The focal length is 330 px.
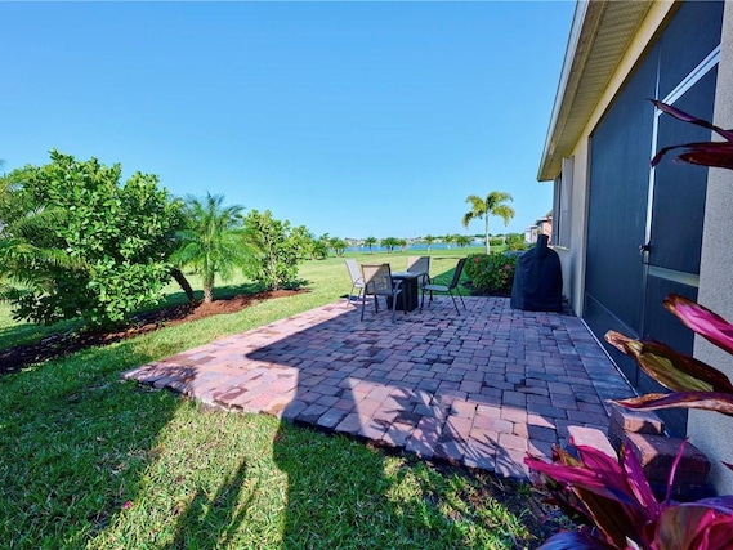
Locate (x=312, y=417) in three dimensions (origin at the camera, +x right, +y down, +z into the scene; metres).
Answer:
(-0.40, 1.04, 2.36)

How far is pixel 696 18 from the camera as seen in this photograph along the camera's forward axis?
6.33 ft

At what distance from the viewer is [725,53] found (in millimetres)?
1423

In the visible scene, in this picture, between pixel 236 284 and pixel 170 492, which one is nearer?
pixel 170 492

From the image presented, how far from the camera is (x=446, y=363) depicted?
3.41m

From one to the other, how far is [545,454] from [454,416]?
59 centimetres

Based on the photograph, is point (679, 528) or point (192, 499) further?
point (192, 499)

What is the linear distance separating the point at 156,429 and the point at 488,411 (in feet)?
7.99

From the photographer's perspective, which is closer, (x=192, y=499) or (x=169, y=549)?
(x=169, y=549)

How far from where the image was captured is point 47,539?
4.72ft

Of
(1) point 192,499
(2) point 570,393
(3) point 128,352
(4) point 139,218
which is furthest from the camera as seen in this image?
(4) point 139,218

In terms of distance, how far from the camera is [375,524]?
1535mm

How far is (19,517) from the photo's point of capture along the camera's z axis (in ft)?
5.12

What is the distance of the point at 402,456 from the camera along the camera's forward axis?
2001mm

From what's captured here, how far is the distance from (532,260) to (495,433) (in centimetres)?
419

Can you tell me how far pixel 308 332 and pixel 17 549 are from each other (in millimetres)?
3470

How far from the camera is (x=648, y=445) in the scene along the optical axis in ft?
4.77

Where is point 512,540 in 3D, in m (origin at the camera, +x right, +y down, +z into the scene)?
(0.62, 1.14, 1.44)

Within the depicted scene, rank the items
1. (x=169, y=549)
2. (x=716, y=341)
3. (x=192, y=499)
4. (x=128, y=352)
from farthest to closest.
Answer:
1. (x=128, y=352)
2. (x=192, y=499)
3. (x=169, y=549)
4. (x=716, y=341)

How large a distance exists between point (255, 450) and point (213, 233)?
6.13m

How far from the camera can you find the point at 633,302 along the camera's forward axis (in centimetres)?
287

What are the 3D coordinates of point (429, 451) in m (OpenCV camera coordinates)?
(0.37, 1.07, 1.99)

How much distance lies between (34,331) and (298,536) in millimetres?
6986
